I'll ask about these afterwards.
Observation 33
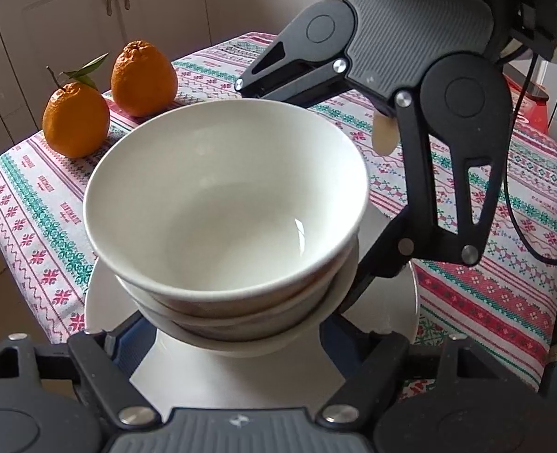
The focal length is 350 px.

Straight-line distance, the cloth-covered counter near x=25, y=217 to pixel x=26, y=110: 74.2 cm.
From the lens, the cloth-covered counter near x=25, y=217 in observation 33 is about 26.9 cm away.
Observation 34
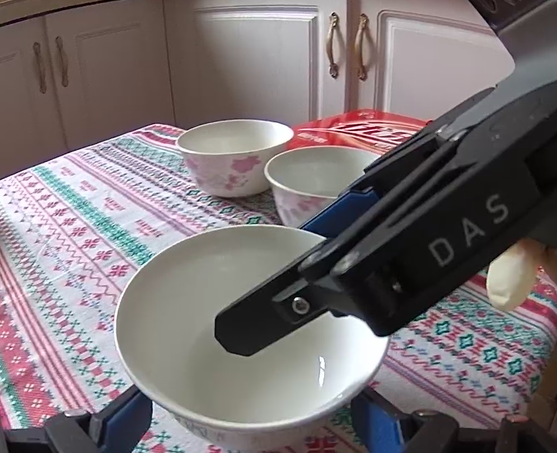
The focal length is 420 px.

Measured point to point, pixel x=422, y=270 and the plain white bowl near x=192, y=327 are 11.7 cm apart.
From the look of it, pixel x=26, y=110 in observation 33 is 75.2 cm from the camera.
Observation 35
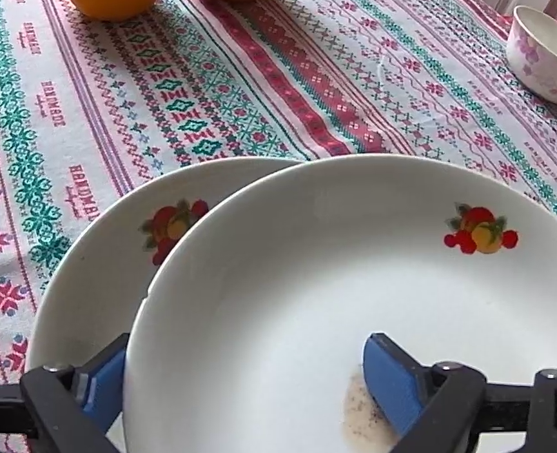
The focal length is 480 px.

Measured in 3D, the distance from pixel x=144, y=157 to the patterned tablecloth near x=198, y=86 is 6.6 cm.
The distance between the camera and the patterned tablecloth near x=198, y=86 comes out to 27.6 cm.
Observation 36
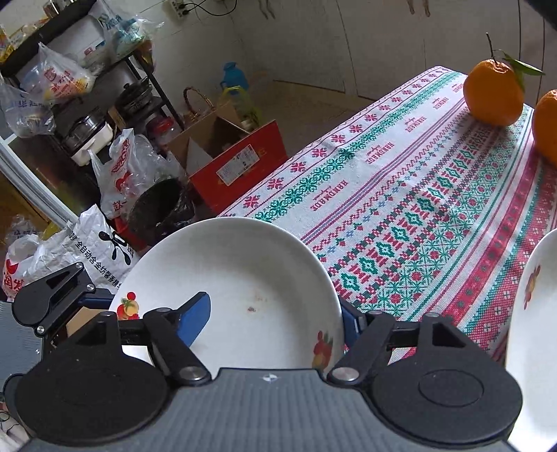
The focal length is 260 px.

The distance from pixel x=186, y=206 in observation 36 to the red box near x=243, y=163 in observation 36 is 22.8 cm.
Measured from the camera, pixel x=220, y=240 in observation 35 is 15.2 cm away.
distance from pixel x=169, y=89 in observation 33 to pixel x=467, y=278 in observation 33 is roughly 36.7 cm
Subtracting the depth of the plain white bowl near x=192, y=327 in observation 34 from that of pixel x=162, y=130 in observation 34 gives 41.8 cm.
